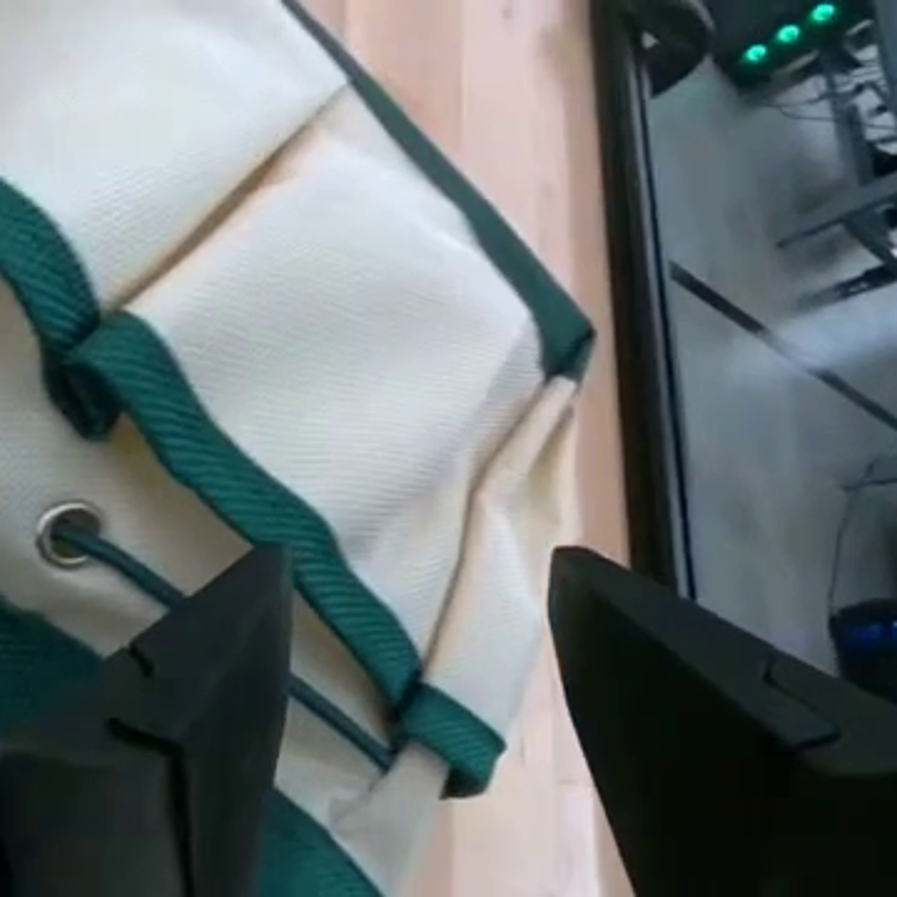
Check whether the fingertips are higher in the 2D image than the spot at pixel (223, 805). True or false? True.
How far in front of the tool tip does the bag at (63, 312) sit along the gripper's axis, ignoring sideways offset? 1.0 centimeters along the approach axis.
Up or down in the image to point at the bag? Move the hand up.
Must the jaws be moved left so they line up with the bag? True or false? true
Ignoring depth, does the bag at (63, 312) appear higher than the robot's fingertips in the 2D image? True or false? True.
